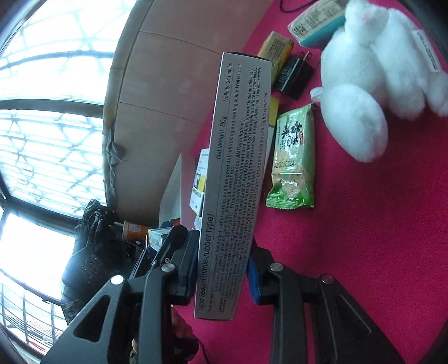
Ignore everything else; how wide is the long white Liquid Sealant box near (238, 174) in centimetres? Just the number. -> 2.7
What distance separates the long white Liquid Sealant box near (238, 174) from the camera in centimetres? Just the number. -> 8.3
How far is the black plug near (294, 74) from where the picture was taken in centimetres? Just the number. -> 12.7
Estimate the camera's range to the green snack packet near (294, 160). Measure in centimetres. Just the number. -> 12.8
